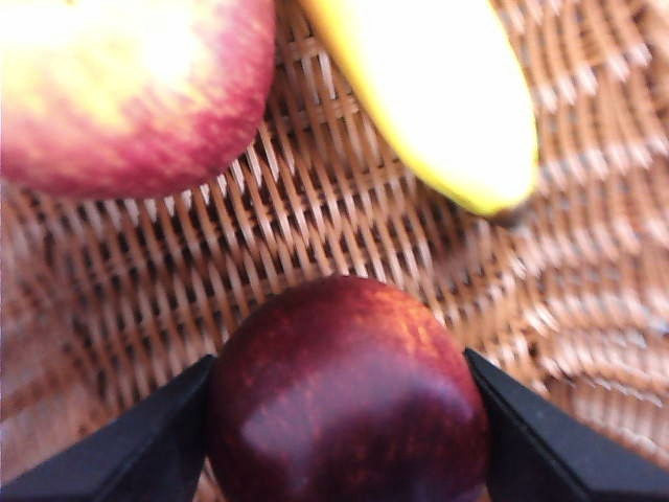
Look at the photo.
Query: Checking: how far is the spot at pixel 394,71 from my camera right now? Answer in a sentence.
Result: Seen from the camera, the spot at pixel 394,71 lies at a depth of 10.7 cm.
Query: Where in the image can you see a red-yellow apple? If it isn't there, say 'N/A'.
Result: 127,94
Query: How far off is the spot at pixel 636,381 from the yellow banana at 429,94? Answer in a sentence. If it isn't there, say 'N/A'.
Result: A string stretched from the yellow banana at 429,94 to the spot at pixel 636,381 would measure 9.7 cm.
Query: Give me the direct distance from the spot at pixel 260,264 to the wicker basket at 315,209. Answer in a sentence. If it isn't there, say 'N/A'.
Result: From the spot at pixel 260,264 to the wicker basket at 315,209 it is 2.3 cm.
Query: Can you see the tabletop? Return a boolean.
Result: False
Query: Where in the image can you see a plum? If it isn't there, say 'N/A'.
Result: 345,392
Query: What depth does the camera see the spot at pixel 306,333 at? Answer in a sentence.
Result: The spot at pixel 306,333 appears at a camera distance of 9.4 cm.
